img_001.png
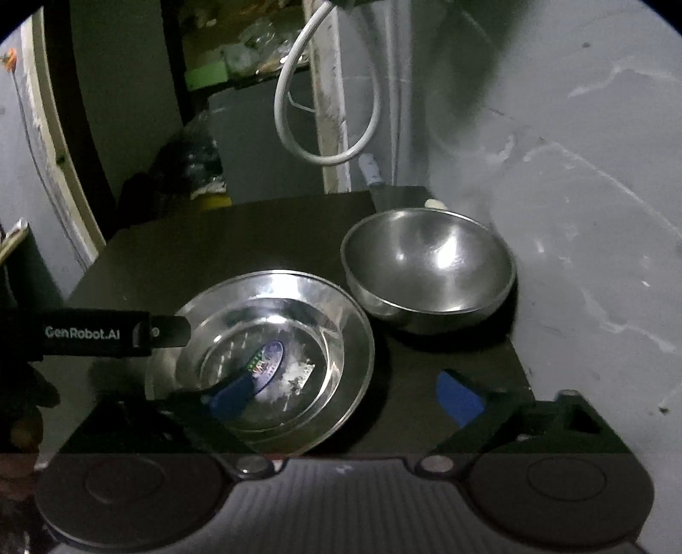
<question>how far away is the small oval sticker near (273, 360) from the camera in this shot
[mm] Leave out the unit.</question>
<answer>218</answer>
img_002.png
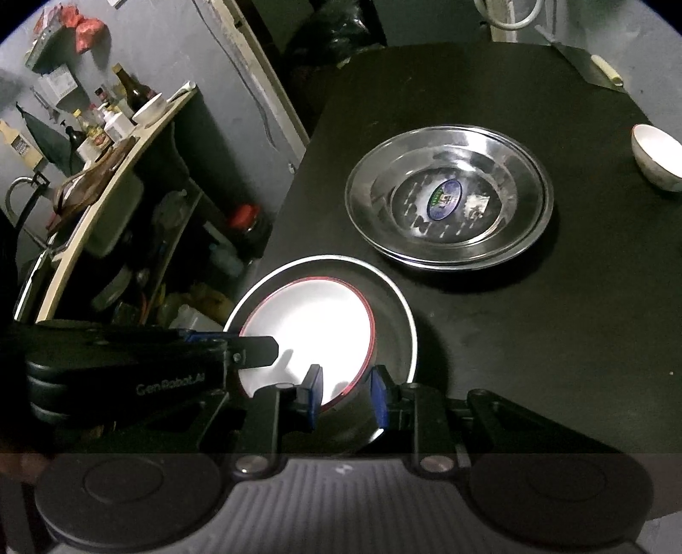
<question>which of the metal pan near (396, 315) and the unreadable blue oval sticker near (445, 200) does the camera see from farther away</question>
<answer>unreadable blue oval sticker</answer>
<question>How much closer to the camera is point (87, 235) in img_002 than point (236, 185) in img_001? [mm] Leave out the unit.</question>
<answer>427</answer>
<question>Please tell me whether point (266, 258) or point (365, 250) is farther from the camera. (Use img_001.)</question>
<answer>point (266, 258)</answer>
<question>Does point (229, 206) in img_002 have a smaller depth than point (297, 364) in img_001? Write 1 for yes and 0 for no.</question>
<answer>0</answer>
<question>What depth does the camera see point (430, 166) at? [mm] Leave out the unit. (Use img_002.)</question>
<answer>271</answer>
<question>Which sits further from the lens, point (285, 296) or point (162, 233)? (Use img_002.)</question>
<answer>point (162, 233)</answer>
